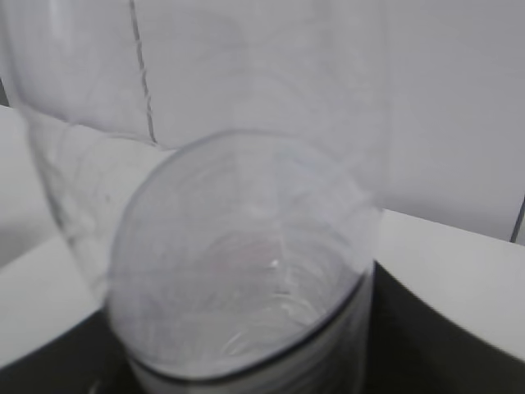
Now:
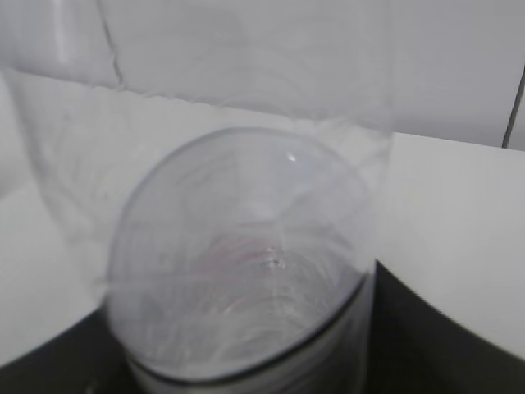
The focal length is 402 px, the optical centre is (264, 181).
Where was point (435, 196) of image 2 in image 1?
[446, 286]
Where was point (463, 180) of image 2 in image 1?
[473, 272]
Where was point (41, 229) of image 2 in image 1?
[69, 284]
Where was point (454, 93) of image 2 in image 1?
[465, 186]
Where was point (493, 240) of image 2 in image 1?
[500, 338]
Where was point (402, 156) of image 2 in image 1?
[415, 241]
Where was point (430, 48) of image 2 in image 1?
[444, 144]
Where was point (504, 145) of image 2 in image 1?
[512, 239]
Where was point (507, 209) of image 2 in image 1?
[514, 306]
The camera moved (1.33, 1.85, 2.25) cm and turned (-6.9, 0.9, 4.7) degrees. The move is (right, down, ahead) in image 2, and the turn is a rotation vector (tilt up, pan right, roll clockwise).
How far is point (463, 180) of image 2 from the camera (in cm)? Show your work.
Same point in image 1: (473, 272)
Lens distortion: small
With the camera's turn undone = (473, 272) rotated by (6.9, -0.9, -4.7) degrees = (466, 205)
Parallax in y = 205 - 180 = 25 px
Pixels from centre = 205 - 181 = 24 px
Depth = (focal length * move down - pixels from centre * move ahead) / parallax = (402 * 1.85 - 24 * 2.25) / 25 = (743.7 - 54) / 25 = 689.7 / 25 = 27.6 cm
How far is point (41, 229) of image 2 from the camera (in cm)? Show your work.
Same point in image 1: (69, 284)
Lens distortion: small
With the camera's turn undone = (69, 284) rotated by (6.9, -0.9, -4.7) degrees = (73, 250)
Parallax in x = 73 - 41 = 32 px
Pixels from centre = 73 - 264 = -191 px
Depth = (focal length * move right - pixels from centre * move ahead) / parallax = (402 * 1.33 - (-191) * 2.25) / 32 = (534.66 - (-429.75)) / 32 = 964.41 / 32 = 30.1 cm
